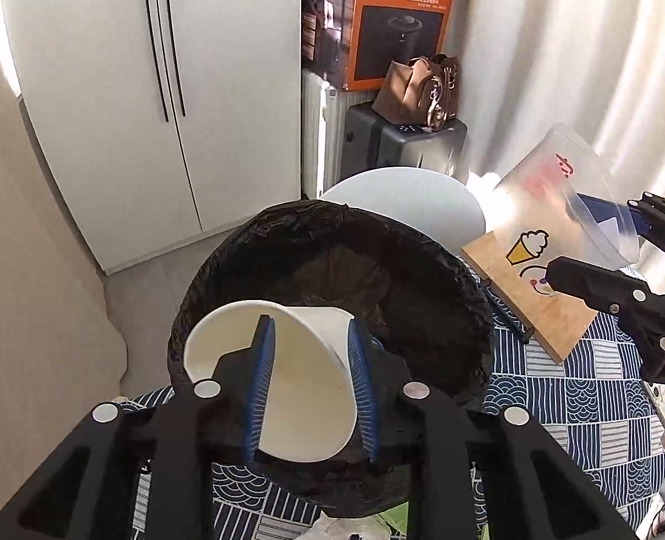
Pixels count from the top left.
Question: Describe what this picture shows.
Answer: A black gripper holds a white cup over a bin lined with a black bag, while another gripper at the right holds a clear plastic cup with an ice cream picture on it.

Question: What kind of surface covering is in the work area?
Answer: A blue and white patterned cloth.

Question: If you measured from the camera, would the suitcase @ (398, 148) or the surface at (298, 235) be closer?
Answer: the surface at (298, 235)

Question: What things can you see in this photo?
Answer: There is a bin with a black liner, a white cup, a clear plastic cup, a wooden board, a patterned cloth, a suitcase, a brown bag, a box, a white cabinet and a curtain.

